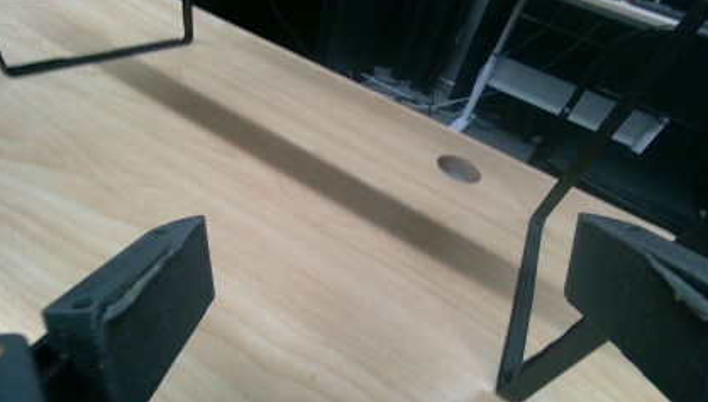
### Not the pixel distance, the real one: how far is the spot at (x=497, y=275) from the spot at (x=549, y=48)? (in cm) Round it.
162 centimeters

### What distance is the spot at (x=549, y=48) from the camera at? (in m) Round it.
1.55 meters

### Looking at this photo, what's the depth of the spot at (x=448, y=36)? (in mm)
1841 millimeters

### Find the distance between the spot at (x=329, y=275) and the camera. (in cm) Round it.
23 centimeters

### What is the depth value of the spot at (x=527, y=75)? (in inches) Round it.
63 inches

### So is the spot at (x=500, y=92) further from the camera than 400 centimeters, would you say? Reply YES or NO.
NO

